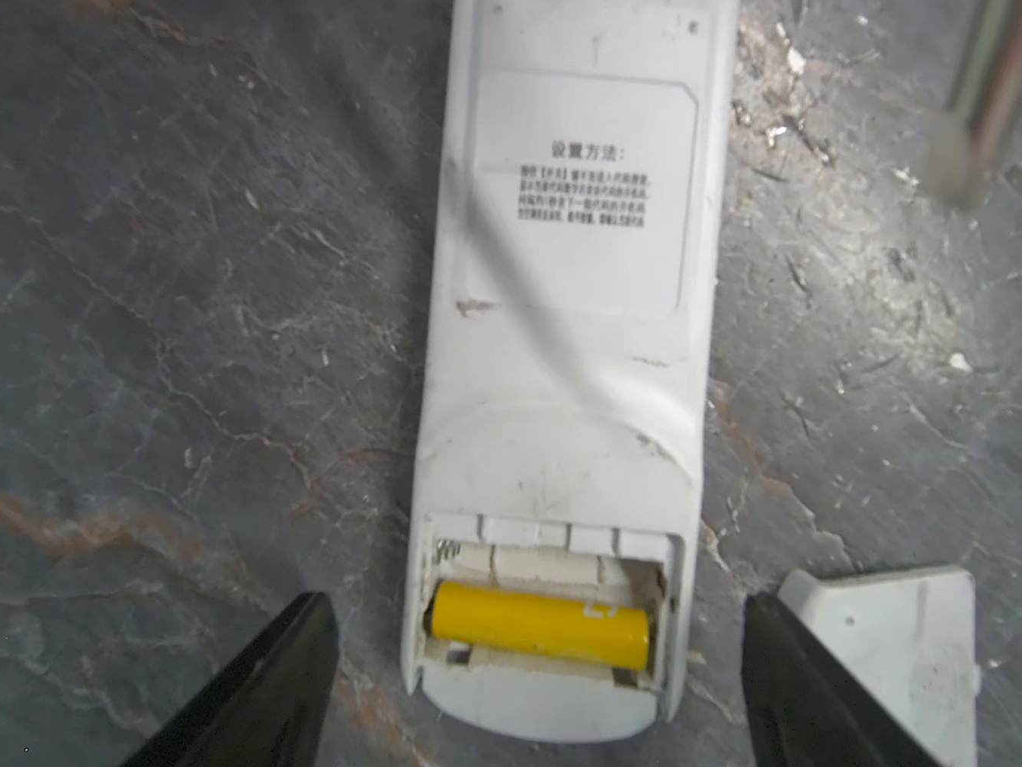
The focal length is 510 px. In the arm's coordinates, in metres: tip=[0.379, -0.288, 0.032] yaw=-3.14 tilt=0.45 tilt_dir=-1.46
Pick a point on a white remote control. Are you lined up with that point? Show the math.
White remote control: pixel (575, 364)
Where the gripper would land: (533, 603)
Gap right in the image ≈ 0.009 m
Gap up in the image ≈ 0.045 m
Image right, in the arm's axes = (cos(yaw), sin(yaw)) = (cos(-3.14), sin(-3.14)) = (-1.000, -0.002)
Image up, in the arm's axes = (-sin(yaw), cos(yaw)) = (0.002, -1.000)
Move = gap right × image right + gap up × image up = 0.009 × (-1.000, -0.002) + 0.045 × (0.002, -1.000) = (-0.009, -0.045) m
New position = tip + move = (0.379, -0.288) + (-0.009, -0.045) = (0.370, -0.333) m
Length of the move = √((-0.009)² + (-0.045)²) = 0.046 m
Lined up (within 0.02 m)? 0.046 ≥ 0.02, so no
